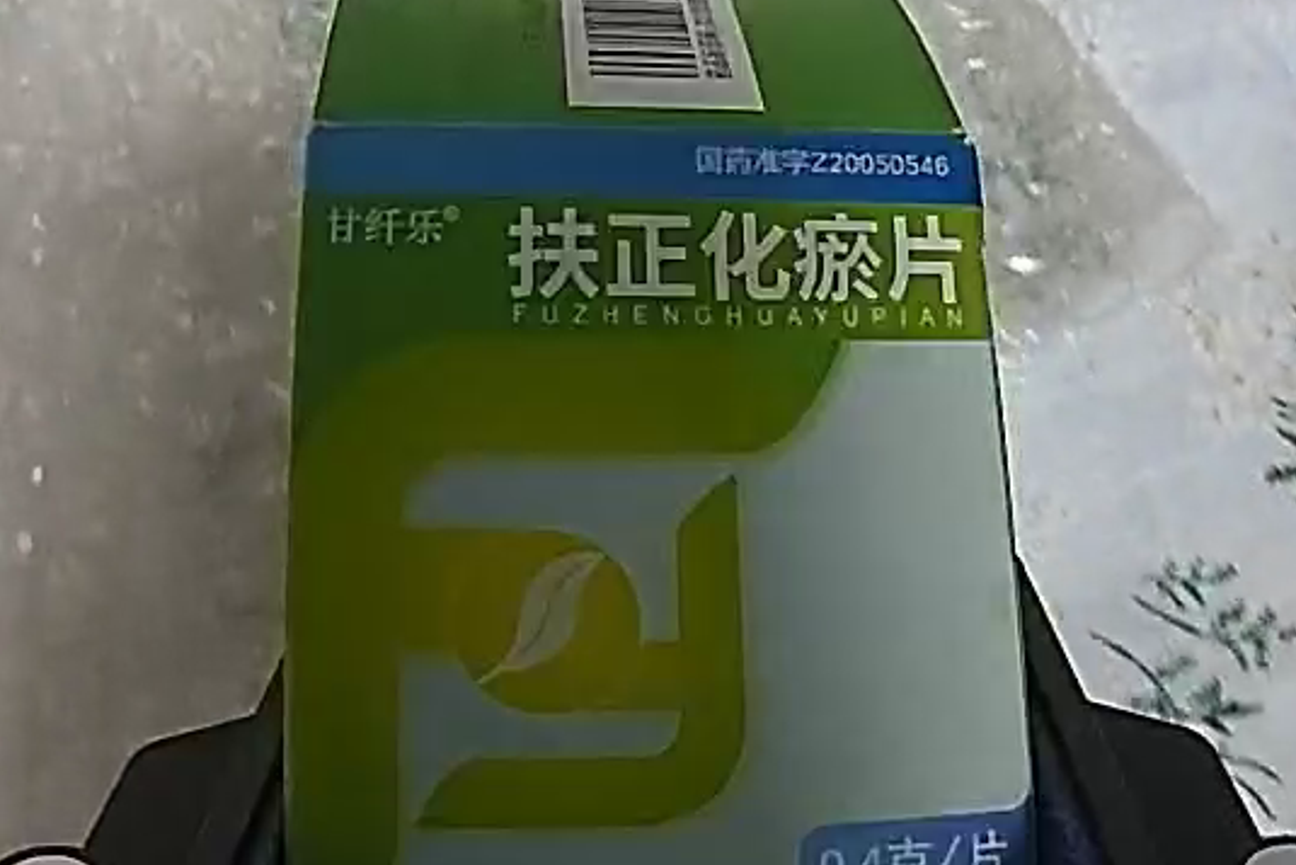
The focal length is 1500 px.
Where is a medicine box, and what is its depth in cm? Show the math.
Pixel: (655, 580)
Opposite edges: (285, 582), (1012, 567)
Size in the image = sqrt((1012 - 285)**2 + (582 - 567)**2) = 727 px
Physical size ~ 4.7 cm
Distance from the camera = focal length * physical size / size in the image = 1500 * 4.7 / 727 = 9.7 cm
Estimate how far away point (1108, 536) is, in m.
0.195
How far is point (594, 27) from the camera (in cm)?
11.3
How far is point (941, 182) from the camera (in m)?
0.104
